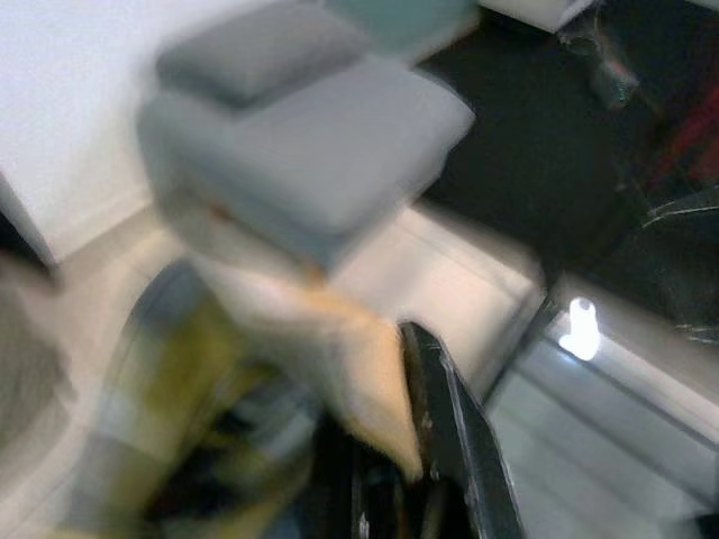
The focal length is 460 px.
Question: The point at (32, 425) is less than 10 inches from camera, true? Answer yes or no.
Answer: No.

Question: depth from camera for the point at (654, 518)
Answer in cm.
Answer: Around 86.7 centimeters.

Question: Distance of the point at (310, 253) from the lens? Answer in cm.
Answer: Its depth is about 92.5 centimeters.

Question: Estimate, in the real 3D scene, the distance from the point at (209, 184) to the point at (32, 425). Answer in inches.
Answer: Just about 21.6 inches.

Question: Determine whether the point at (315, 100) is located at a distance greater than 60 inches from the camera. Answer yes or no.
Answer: No.

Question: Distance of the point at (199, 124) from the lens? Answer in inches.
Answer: Approximately 34.0 inches.

